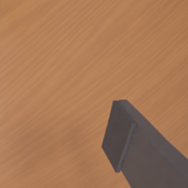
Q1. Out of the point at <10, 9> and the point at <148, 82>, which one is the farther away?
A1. the point at <148, 82>

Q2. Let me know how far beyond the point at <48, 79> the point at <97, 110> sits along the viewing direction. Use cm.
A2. 3.2cm

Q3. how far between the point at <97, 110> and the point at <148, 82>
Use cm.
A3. 5.3cm

